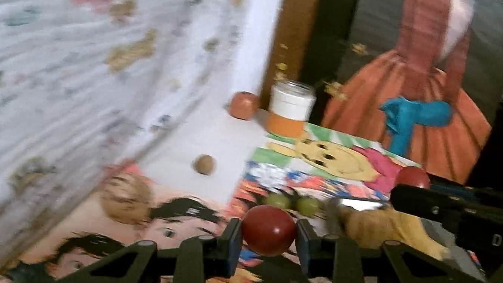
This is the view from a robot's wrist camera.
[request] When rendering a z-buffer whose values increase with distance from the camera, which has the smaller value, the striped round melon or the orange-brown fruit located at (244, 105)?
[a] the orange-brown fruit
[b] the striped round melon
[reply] b
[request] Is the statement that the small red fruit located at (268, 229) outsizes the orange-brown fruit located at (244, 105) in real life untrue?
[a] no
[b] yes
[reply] b
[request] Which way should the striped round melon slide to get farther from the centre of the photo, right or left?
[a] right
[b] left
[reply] b
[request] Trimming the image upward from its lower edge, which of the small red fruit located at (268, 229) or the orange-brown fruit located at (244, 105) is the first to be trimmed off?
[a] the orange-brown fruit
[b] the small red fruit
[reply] b
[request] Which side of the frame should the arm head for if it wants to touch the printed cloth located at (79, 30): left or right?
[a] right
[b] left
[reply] b
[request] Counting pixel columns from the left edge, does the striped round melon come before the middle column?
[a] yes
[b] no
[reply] a
